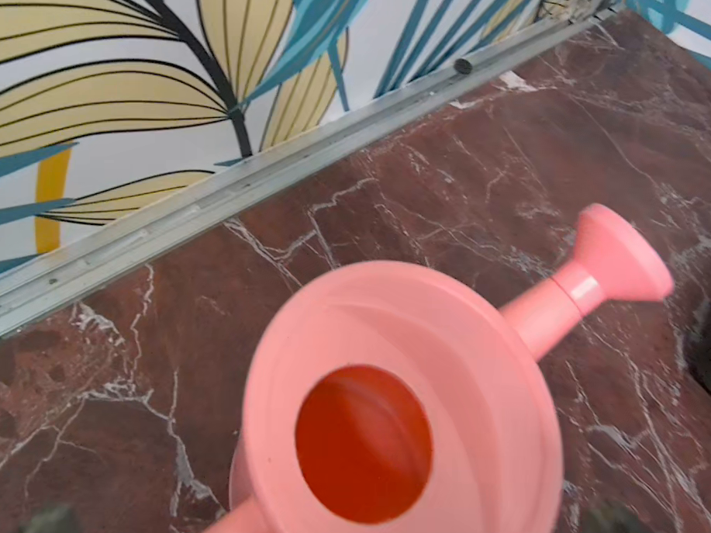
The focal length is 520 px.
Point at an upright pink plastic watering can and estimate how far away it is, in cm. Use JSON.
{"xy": [462, 326], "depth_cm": 16.8}
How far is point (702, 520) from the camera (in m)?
0.27
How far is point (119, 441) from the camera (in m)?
0.24
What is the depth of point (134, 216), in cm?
35.6
